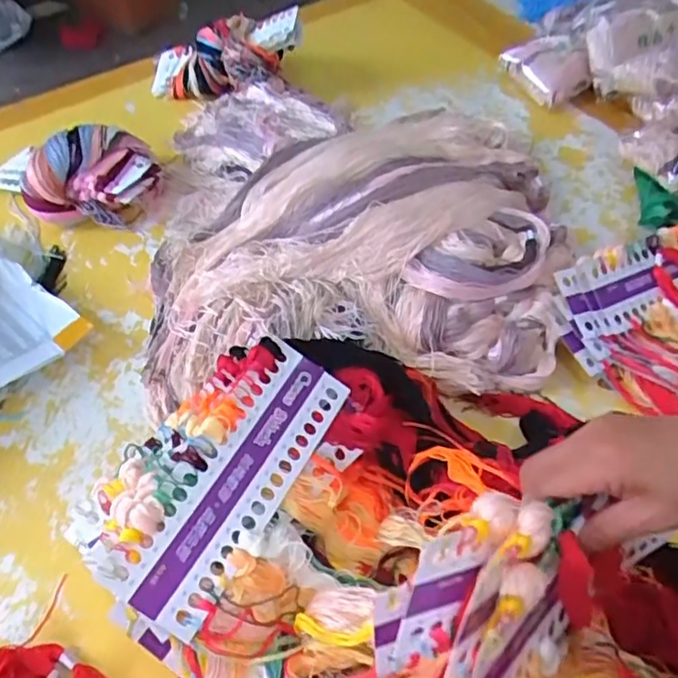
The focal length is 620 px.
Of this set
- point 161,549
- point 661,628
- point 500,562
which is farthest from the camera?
point 661,628

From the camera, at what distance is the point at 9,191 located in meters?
0.87

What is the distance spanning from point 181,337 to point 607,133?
765mm

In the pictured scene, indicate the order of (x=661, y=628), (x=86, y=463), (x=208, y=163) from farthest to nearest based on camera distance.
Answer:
1. (x=208, y=163)
2. (x=86, y=463)
3. (x=661, y=628)

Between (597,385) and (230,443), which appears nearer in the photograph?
(230,443)

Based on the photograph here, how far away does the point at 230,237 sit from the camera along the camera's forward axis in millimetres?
783

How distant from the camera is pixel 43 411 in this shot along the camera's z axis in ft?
2.22

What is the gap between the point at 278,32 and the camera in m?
0.97

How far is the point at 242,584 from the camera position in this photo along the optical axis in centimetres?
47.9

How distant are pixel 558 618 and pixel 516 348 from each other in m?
0.34

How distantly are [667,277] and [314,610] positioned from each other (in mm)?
553

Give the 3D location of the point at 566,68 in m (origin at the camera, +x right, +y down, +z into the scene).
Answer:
(0.408, -0.485, 1.111)

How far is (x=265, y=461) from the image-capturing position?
51.5 cm

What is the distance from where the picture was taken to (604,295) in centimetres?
70.6

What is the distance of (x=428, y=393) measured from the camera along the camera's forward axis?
2.100 feet

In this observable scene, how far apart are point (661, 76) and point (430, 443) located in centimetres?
71.3

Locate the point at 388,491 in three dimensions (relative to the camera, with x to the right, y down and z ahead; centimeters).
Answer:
(4.7, 14.7, 59.6)

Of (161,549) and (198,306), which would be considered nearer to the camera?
(161,549)

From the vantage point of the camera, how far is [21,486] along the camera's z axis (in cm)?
62.7

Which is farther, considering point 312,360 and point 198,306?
point 198,306

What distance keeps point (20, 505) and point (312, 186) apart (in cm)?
47.1

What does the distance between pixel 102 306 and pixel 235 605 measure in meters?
0.44

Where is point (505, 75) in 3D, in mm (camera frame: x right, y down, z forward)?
(293, -464, 1094)
